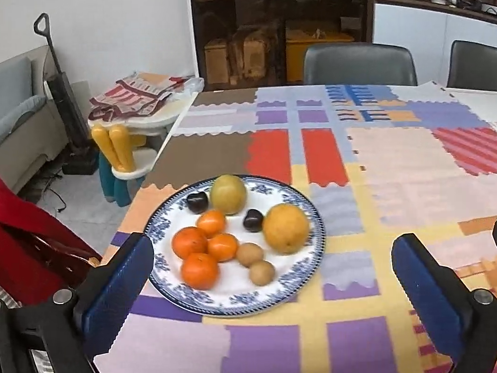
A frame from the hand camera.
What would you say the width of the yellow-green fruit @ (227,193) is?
4.6 centimeters
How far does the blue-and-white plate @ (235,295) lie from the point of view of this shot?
26.6 centimeters
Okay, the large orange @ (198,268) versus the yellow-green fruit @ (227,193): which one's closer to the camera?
the large orange
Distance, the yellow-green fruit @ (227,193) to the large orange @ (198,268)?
11.3 centimeters
